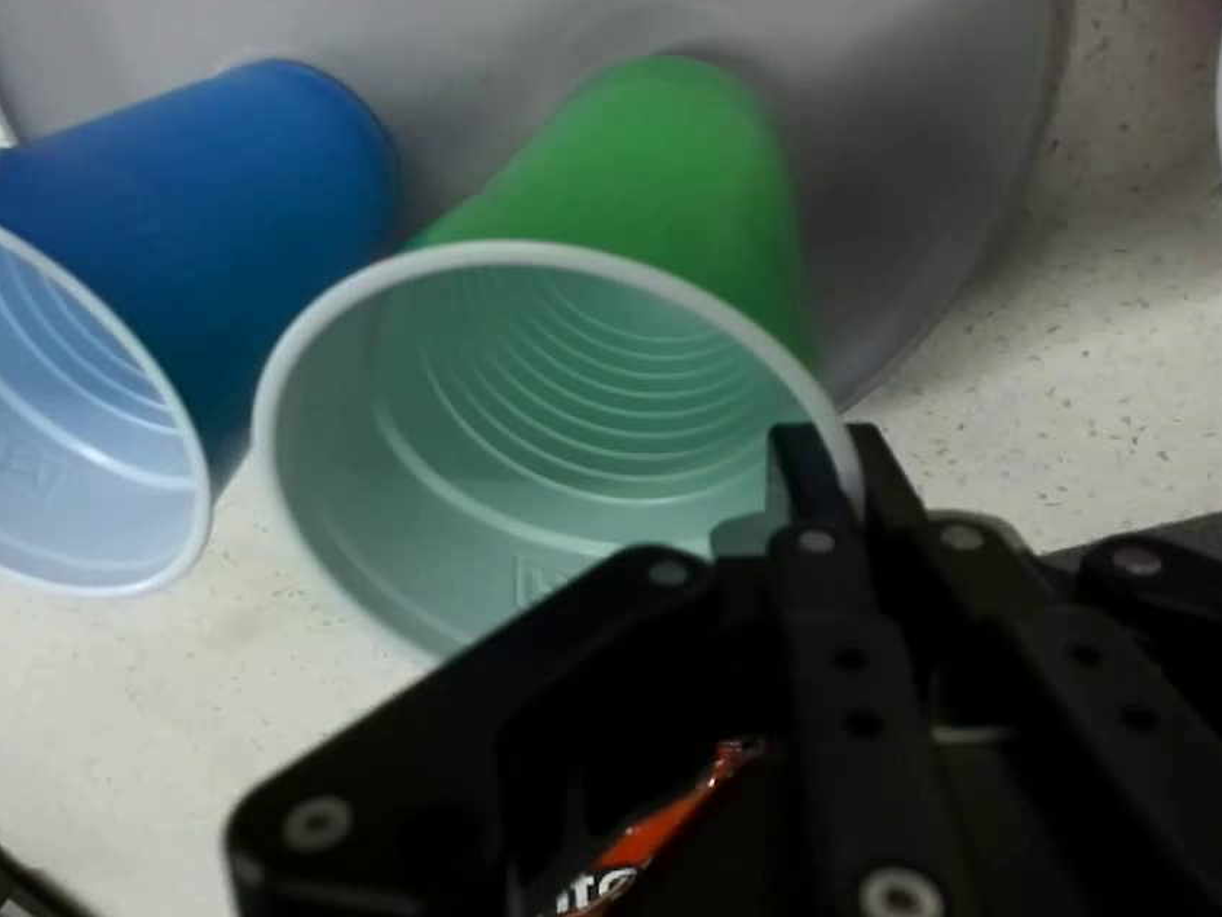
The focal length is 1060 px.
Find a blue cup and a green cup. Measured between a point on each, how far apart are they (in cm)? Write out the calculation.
Blue cup: pixel (34, 300), depth ≈ 24.7 cm
Green cup: pixel (525, 395), depth ≈ 21.7 cm
Difference in the image plane ≈ 11.9 cm
Depth difference = 24.7 - 21.7 = 3.0 cm
Straight-line distance = sqrt(difference in the image plane^2 + depth difference^2) = sqrt(11.9^2 + 3.0^2) = 12.3 cm
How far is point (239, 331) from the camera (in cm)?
20.1
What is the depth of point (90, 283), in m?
0.17
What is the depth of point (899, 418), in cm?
30.2
